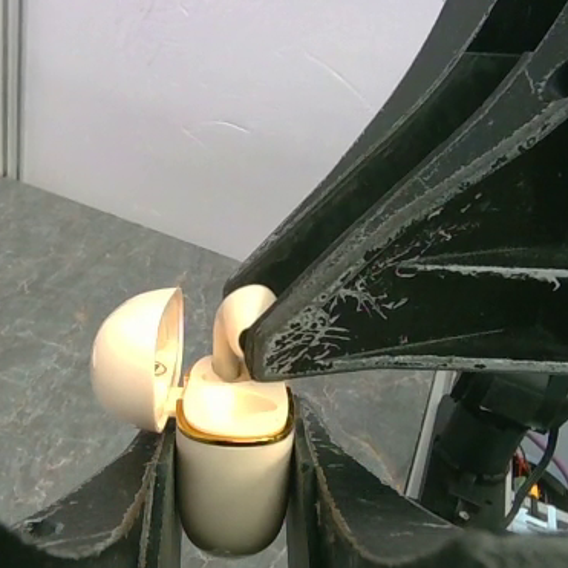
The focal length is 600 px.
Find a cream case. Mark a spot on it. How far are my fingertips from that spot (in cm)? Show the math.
Where the fingertips would meet: pixel (239, 414), depth ≈ 14.9 cm
Cream case: pixel (235, 421), depth ≈ 10.9 cm
Ahead = object depth - fingertip depth = 10.9 - 14.9 = -4.0 cm
Right of the fingertips ≈ 0.0 cm
Down from the fingertips ≈ -0.4 cm
Total distance = sqrt(ahead^2 + right^2 + down^2) = sqrt((-4.0)^2 + 0.0^2 + (-0.4)^2) = 4.0 cm
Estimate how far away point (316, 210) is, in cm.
13.8
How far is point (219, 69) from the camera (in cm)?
78.6
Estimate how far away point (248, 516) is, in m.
0.106
